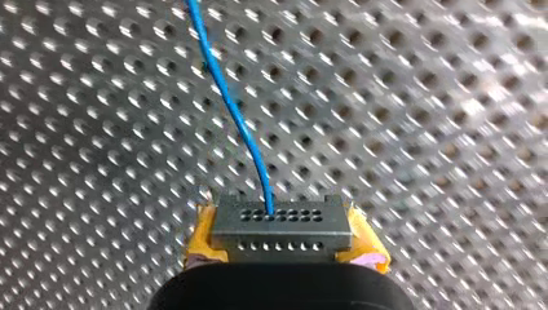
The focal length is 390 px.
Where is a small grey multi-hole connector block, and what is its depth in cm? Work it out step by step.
Position in the image: (299, 235)
Endpoints: (213, 228), (349, 228)
Size in pixels = 349 − 213 = 136 px
Actual size ≈ 4.0 cm
Depth = focal length × actual size ÷ size in pixels = 390 × 4.0 ÷ 136 = 11.5 cm
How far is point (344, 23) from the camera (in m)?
0.197
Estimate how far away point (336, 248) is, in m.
0.115
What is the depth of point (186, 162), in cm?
24.6
